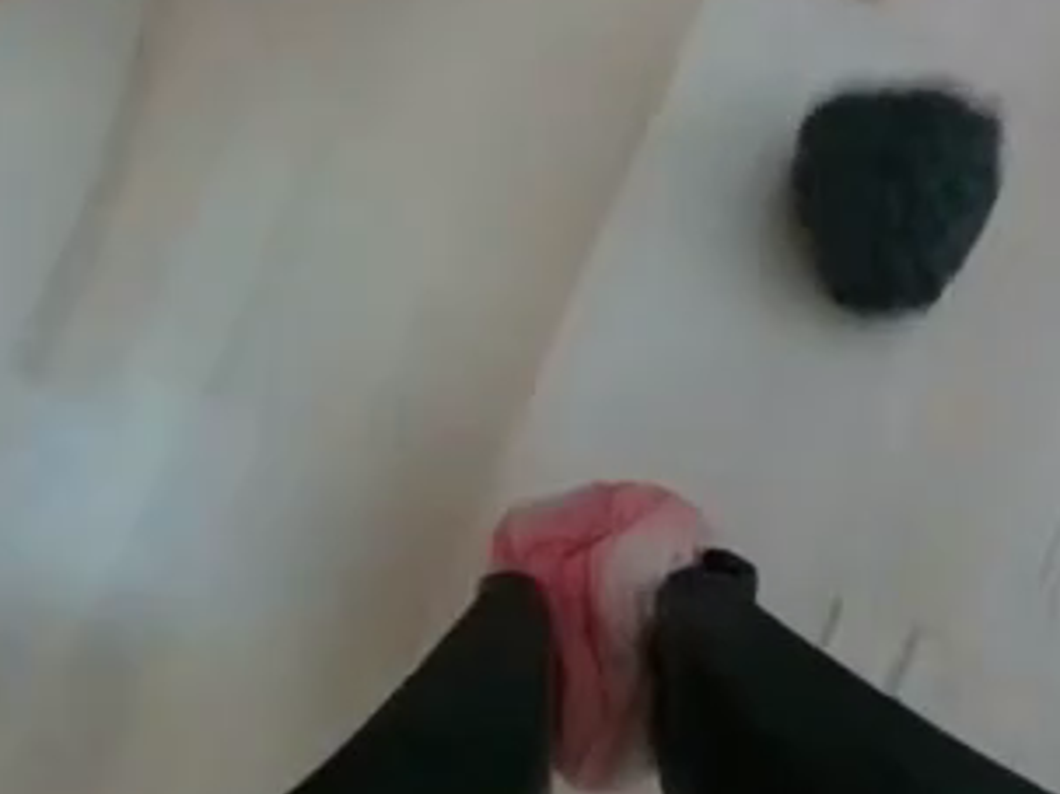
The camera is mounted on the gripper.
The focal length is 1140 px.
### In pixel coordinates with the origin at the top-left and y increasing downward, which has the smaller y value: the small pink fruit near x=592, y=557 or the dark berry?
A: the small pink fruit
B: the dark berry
B

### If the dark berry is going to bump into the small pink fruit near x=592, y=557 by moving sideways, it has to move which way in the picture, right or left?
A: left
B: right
A

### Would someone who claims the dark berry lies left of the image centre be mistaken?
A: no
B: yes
B

